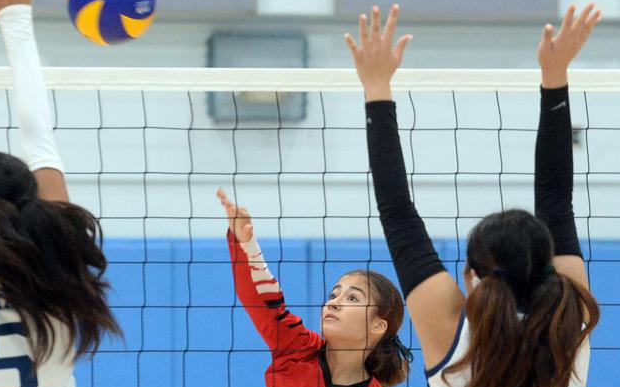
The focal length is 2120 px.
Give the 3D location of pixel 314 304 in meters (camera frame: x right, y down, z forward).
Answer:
(0.03, 0.62, 11.77)

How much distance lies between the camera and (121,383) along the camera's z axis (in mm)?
11693

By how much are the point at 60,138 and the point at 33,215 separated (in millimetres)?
9021

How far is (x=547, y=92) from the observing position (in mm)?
4781

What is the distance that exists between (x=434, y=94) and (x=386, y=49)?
9091 mm

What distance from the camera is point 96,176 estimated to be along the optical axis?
42.1ft

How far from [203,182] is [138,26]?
6473 millimetres

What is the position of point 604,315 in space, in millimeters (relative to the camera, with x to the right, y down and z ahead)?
(1704, 707, 12318)

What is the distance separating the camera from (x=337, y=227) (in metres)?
13.1

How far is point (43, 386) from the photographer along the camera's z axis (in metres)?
4.27

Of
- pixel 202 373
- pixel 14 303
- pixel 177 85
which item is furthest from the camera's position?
pixel 202 373

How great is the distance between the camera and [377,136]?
4499mm

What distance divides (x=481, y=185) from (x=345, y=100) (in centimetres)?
104

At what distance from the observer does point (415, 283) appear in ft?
14.0

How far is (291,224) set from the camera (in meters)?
13.0

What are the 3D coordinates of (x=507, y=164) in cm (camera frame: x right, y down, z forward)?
(126, -19, 1360)

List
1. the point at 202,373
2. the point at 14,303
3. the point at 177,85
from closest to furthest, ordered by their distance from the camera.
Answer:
1. the point at 14,303
2. the point at 177,85
3. the point at 202,373

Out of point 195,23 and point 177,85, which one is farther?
point 195,23

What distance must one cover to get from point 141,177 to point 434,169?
5.98ft

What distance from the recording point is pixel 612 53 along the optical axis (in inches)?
562

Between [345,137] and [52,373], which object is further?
[345,137]

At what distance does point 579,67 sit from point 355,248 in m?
2.94
